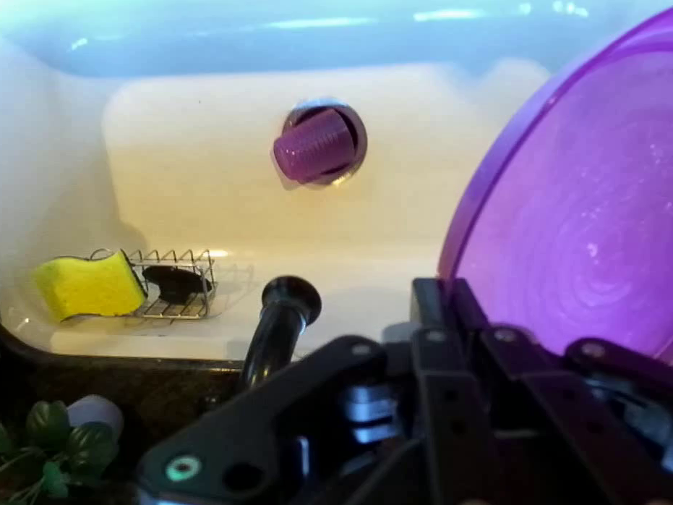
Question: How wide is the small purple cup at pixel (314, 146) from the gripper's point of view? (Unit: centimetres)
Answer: 7 cm.

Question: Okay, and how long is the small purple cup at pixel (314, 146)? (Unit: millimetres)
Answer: 102 mm.

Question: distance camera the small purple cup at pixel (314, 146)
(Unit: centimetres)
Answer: 67 cm.

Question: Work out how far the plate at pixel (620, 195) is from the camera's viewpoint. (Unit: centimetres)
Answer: 20 cm.

